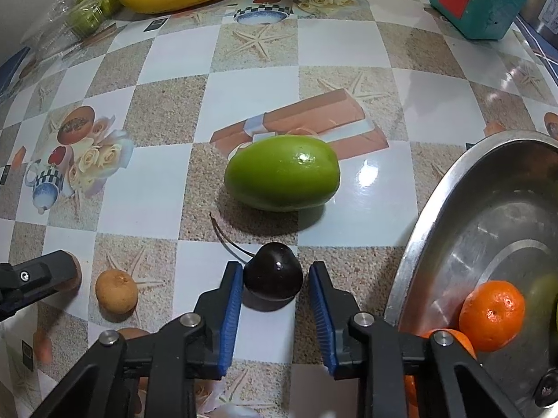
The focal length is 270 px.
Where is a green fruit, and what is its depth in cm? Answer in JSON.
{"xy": [287, 172], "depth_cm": 11.5}
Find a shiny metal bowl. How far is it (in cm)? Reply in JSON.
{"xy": [483, 214], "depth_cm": 12.3}
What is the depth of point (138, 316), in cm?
13.3
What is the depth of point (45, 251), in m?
0.155
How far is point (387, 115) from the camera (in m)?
0.151
